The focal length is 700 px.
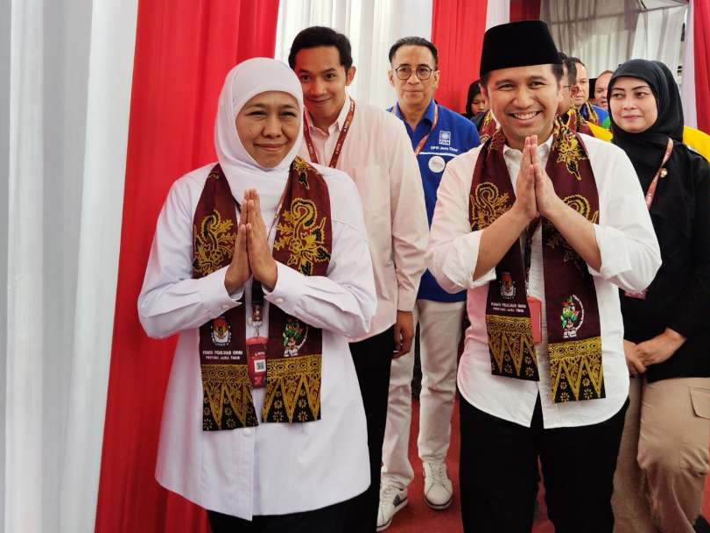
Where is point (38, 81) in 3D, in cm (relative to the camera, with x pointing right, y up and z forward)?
(-72, 42, 163)

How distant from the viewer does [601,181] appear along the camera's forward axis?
5.51ft

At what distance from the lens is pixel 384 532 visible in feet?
8.75

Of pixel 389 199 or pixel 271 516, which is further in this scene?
pixel 389 199

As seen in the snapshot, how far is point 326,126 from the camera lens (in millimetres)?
2303

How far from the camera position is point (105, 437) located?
1.85m

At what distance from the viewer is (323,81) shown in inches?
87.7

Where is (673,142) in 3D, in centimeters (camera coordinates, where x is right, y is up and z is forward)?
(101, 39, 215)

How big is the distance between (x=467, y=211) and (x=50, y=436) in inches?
45.1

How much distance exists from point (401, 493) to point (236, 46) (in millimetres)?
1820

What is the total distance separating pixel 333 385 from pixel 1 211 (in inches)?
32.9

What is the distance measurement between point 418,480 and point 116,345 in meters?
1.73

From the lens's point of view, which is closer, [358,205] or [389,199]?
[358,205]

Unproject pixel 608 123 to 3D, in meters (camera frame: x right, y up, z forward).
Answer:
(1.38, 0.78, 3.73)

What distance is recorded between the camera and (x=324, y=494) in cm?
156

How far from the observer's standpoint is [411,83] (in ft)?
10.2

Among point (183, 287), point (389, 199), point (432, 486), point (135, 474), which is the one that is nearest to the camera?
point (183, 287)

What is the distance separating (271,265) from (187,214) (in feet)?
0.89

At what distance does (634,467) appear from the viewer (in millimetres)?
2297

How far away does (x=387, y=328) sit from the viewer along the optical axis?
7.46 feet

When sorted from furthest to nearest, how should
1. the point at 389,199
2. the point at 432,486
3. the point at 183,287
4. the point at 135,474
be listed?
the point at 432,486 → the point at 389,199 → the point at 135,474 → the point at 183,287

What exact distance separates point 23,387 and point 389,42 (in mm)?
2713

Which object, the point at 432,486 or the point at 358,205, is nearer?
the point at 358,205
